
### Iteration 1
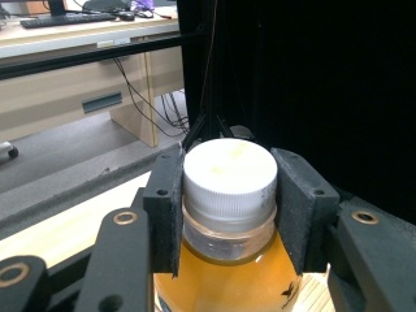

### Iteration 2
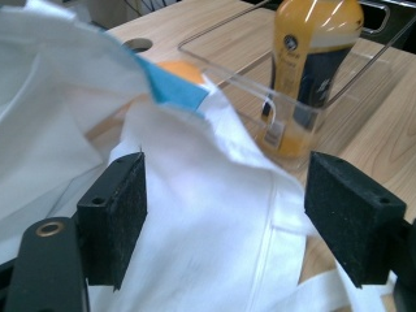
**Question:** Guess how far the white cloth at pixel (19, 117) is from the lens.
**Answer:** It's 8.5 inches away.

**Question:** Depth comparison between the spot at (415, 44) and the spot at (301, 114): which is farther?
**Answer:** The spot at (415, 44) is further.

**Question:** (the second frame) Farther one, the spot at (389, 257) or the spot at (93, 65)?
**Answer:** The spot at (93, 65) is more distant.

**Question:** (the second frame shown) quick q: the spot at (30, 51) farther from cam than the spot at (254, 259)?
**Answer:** No.

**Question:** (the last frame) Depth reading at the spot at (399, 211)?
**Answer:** It's roughly 2.7 inches from the lens.

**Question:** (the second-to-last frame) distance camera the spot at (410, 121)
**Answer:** 42.0 inches from the camera.

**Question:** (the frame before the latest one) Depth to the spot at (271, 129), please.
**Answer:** Roughly 61.4 inches.

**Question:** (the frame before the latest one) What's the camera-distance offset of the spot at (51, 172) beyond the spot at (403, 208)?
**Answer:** Around 13.1 inches deeper.

